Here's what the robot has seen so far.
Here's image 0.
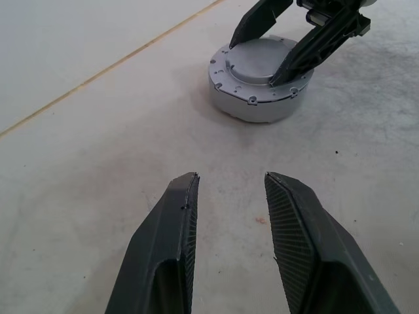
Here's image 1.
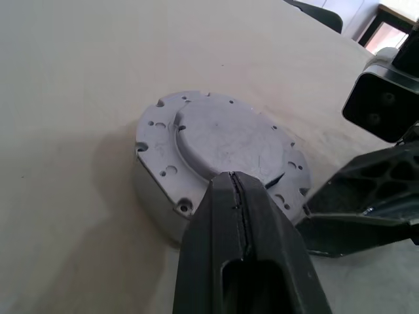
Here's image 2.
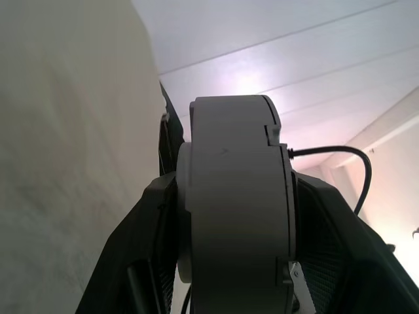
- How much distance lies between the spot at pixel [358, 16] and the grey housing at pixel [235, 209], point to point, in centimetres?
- 95.9 cm.
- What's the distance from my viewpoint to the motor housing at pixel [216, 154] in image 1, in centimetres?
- 11.9 cm.
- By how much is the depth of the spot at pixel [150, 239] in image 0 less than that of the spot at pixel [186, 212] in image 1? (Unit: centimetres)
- 3.6 cm.
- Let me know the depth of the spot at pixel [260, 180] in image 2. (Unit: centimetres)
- 7.8 cm.
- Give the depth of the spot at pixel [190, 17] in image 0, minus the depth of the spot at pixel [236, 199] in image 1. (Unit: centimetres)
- 27.1 cm.
